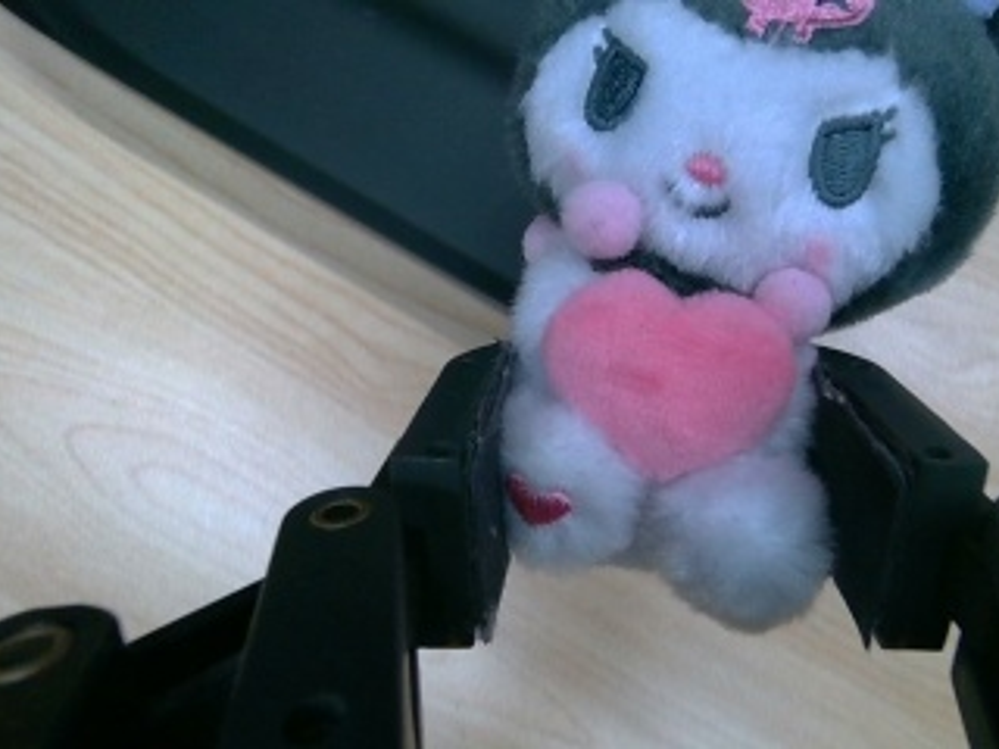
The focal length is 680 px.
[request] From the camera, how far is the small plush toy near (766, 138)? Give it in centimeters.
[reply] 7.2 cm.
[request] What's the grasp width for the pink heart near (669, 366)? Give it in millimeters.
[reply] 25 mm.
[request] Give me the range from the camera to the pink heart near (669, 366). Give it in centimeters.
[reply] 7.1 cm.
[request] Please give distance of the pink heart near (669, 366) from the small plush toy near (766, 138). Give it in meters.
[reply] 0.026 m.
